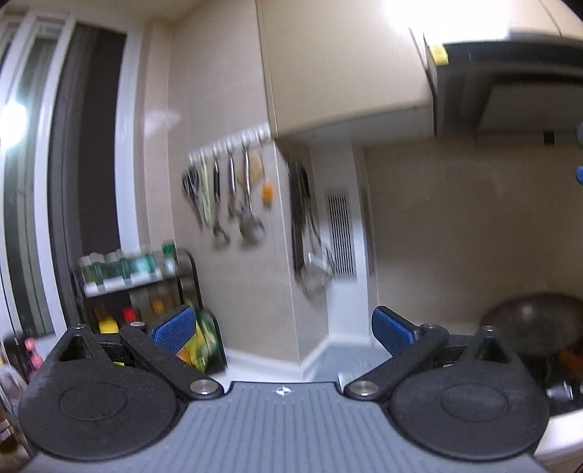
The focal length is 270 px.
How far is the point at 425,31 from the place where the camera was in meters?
0.330

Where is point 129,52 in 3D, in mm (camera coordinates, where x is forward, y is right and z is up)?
(771, -648, 787)

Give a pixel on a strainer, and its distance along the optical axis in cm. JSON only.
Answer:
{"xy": [317, 269], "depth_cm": 77.7}

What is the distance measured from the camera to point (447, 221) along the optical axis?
2.683ft

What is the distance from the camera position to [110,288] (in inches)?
24.09

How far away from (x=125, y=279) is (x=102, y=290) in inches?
3.16

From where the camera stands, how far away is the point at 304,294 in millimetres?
796

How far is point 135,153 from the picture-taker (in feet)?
2.797

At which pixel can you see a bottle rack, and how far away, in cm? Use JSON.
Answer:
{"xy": [139, 291], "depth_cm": 73.4}

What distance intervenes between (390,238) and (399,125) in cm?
41.6

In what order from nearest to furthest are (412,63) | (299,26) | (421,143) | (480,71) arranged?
(480,71), (412,63), (299,26), (421,143)

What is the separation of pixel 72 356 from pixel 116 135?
3.325 ft

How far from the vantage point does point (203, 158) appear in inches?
32.30

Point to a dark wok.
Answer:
[536,324]

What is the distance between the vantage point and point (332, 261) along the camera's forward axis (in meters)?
0.837

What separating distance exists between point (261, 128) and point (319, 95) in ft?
0.618

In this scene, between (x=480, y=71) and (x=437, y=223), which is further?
(x=437, y=223)

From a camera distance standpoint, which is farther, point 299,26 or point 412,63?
point 299,26

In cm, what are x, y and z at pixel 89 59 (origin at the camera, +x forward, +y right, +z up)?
(64.1, -74.9, 69.8)

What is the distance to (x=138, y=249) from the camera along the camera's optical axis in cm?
89.2
